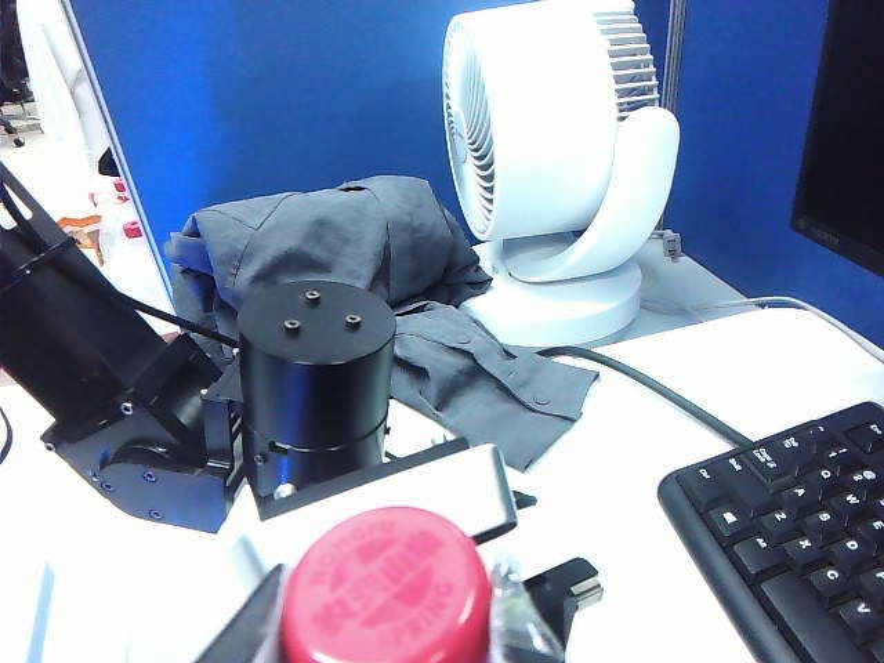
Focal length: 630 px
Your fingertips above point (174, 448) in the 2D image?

nope

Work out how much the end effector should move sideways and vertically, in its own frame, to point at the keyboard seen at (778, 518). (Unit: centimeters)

18.2 right, 18.3 down

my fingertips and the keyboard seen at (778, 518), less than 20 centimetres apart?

nope

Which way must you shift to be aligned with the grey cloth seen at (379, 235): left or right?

left

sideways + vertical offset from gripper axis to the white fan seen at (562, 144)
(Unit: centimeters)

8.7 right, 5.0 down

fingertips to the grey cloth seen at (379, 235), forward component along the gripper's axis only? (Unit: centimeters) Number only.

41.1

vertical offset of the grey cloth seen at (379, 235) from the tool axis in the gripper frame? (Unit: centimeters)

11.9 down

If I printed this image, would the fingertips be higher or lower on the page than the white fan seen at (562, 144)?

lower

